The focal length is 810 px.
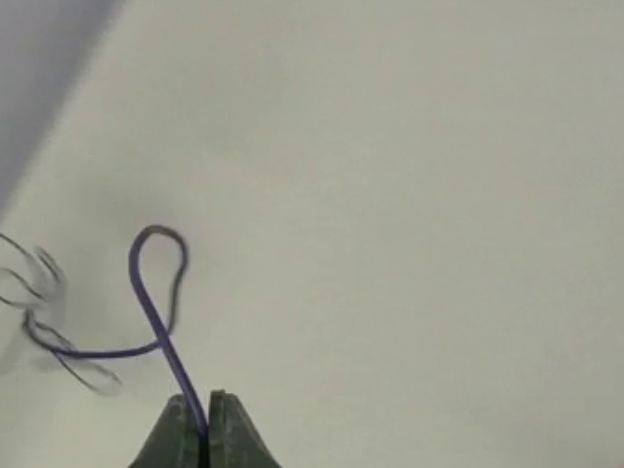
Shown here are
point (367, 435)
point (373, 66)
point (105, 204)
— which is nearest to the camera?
point (367, 435)

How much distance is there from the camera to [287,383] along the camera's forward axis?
55.0 cm

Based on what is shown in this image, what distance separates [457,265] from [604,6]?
7.34 inches

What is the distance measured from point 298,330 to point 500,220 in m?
0.153

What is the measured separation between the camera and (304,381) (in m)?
0.543

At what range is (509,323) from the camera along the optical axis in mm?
482

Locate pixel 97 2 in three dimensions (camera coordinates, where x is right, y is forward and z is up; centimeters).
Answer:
(-25.3, 94.3, 26.9)

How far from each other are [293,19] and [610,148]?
31.7 cm

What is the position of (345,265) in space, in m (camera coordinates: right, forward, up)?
(0.021, 0.566, -0.023)

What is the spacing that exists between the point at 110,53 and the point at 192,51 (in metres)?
0.138

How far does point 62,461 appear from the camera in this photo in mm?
642

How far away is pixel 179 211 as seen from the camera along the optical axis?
0.690m

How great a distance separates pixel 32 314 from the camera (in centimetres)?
75.2

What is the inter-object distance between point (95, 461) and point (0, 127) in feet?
1.488

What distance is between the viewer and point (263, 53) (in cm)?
71.7

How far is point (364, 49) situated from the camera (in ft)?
2.128

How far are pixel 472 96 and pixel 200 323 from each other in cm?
25.7

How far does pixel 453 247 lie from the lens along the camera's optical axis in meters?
0.525

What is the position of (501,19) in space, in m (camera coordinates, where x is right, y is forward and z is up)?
(0.126, 0.584, 0.144)

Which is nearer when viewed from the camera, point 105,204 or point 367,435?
point 367,435

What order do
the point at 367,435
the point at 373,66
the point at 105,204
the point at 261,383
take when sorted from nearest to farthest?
the point at 367,435 → the point at 261,383 → the point at 373,66 → the point at 105,204

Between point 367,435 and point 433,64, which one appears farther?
point 433,64

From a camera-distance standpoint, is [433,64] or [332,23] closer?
[433,64]
